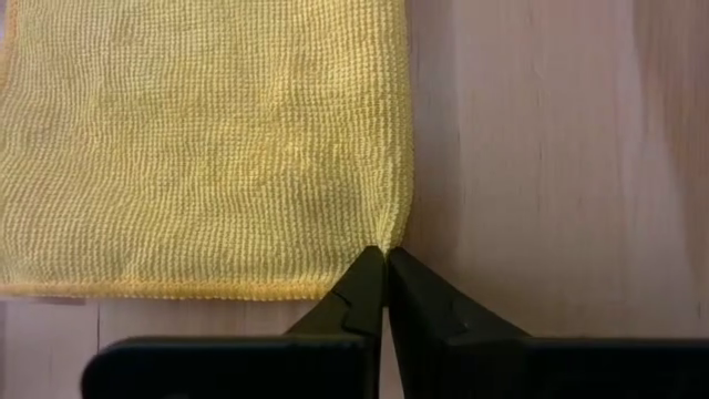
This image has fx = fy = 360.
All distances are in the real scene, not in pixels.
Query: How far would I have to move to get from pixel (261, 149) to pixel (218, 234) in a straight line?
Result: About 1.2 inches.
Query: What depth would a depth sensor at the camera report for pixel (415, 310)?
Result: About 2.8 inches.
Query: How far back from the lens is pixel (348, 110)?
Result: About 4.5 inches.
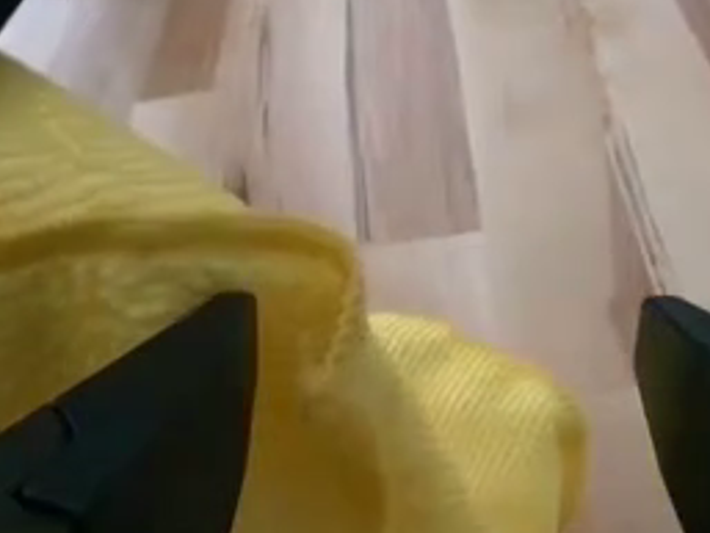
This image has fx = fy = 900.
Query: How far would I have to move to get from pixel (495, 178) to pixel (23, 335) in a straight line?
Result: About 8.8 inches.
Query: What depth would a depth sensor at the camera report for pixel (636, 272)?
Result: About 10.2 inches.
Query: How far back from the lens is pixel (316, 23)?
Result: About 15.6 inches.
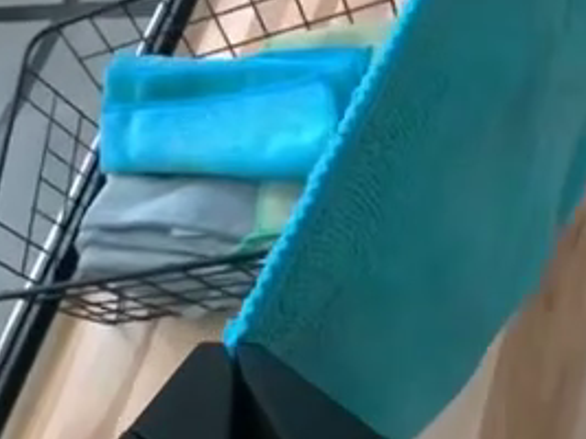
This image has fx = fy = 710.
Query: How far would I have to move to get from pixel (273, 139) to pixel (367, 246) in a straight line?
Result: About 12.7 inches.
Query: What depth would a depth sensor at the camera report for pixel (367, 246)?
Result: About 5.5 inches.
Query: How far back from the lens is pixel (130, 358)?
Result: About 19.8 inches.
